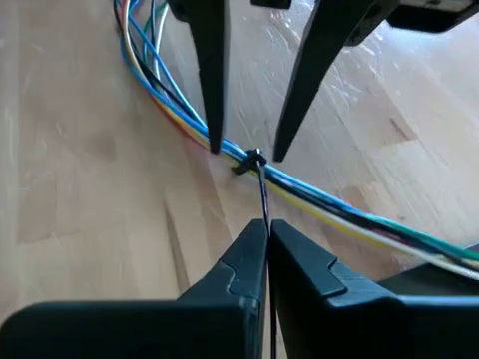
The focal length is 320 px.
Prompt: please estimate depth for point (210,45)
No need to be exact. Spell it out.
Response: one hundred thirty-one millimetres

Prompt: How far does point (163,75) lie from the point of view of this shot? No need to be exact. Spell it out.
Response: one hundred ninety-two millimetres

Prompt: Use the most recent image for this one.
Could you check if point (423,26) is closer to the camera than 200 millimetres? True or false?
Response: true

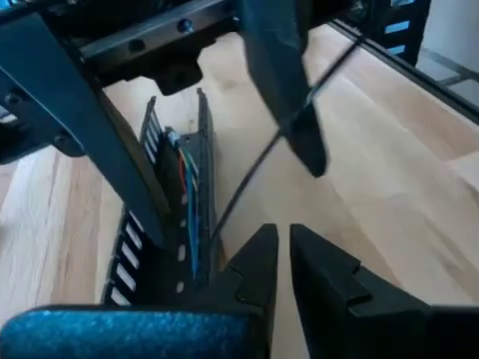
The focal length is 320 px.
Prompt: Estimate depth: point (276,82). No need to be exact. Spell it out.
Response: one hundred millimetres

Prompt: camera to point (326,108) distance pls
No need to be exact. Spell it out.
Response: three hundred twelve millimetres

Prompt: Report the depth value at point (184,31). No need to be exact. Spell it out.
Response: one hundred twenty-nine millimetres

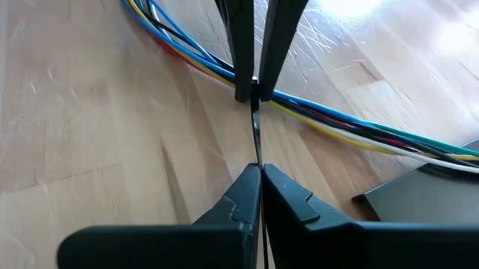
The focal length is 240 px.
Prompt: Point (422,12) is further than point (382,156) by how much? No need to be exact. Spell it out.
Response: one hundred three millimetres

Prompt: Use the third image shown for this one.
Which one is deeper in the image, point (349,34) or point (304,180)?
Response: point (349,34)

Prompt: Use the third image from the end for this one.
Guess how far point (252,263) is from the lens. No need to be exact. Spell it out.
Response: seventy-one millimetres

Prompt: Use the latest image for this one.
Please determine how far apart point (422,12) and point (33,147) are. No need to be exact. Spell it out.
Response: three hundred twenty-five millimetres

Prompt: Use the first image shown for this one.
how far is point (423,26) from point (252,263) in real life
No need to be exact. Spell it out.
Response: one hundred forty-four millimetres

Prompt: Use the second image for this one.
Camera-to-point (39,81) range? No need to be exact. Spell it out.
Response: ninety-seven millimetres

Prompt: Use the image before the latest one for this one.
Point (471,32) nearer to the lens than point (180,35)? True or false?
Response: false

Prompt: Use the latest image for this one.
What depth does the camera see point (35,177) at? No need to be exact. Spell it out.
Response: ninety-seven millimetres

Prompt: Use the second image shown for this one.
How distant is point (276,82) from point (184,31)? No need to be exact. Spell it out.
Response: fifty-two millimetres

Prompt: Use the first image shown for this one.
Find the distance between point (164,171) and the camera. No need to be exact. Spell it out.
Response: one hundred sixty-one millimetres

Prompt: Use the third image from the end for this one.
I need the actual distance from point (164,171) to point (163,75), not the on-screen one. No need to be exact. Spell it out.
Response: sixty-six millimetres

